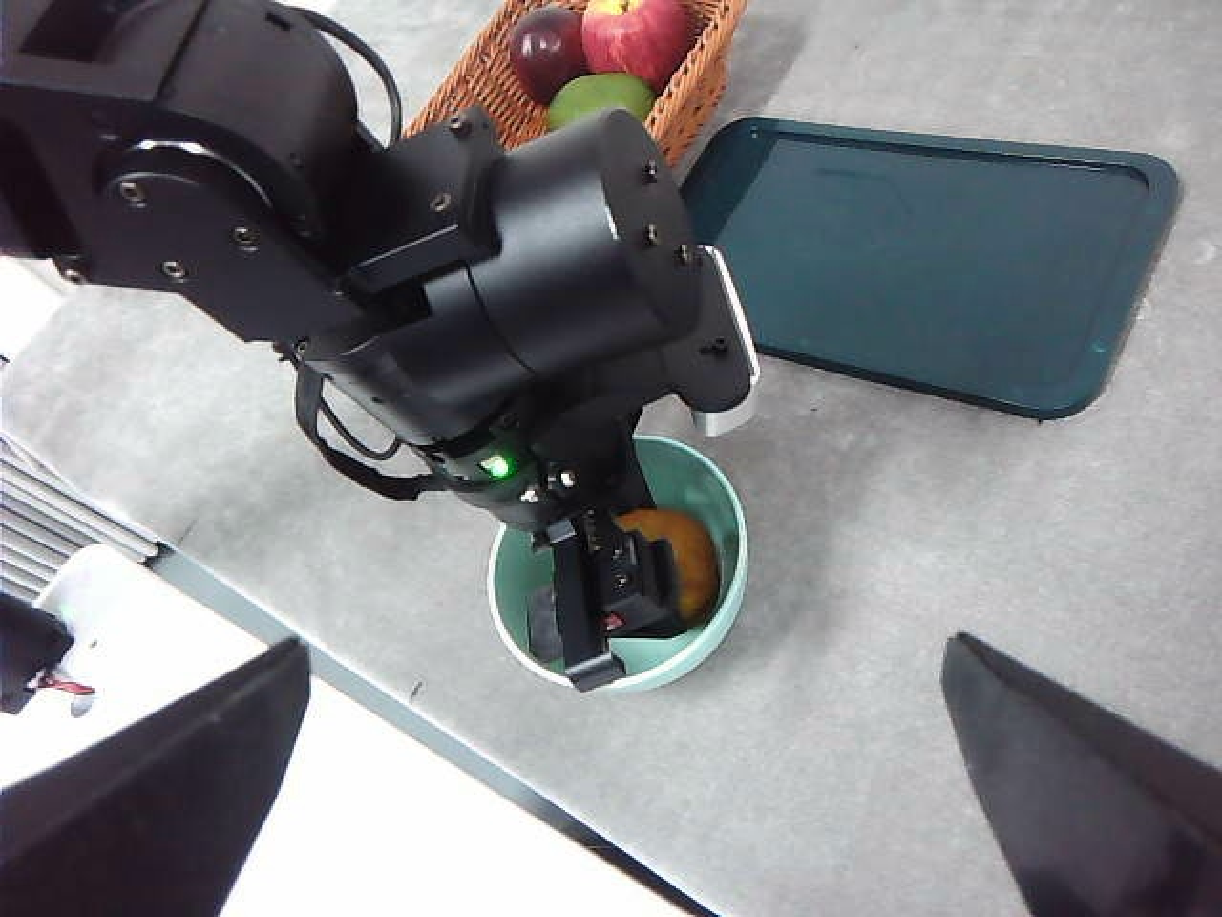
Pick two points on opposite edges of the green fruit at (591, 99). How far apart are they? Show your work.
True span ~ 6.6 cm
Edges: (552, 103), (653, 94)
Span in pixels = sqrt((653 - 552)**2 + (103 - 94)**2) = 101 px
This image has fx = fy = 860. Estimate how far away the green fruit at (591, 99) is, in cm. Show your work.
Depth = focal length * true span / span in pixels = 860 * 6.6 / 101 = 56.2 cm
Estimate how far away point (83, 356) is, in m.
0.70
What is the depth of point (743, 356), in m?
0.28
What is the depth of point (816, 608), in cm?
38.9
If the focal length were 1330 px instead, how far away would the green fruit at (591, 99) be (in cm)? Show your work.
Depth = focal length * true span / span in pixels = 1330 * 6.6 / 101 = 86.9 cm
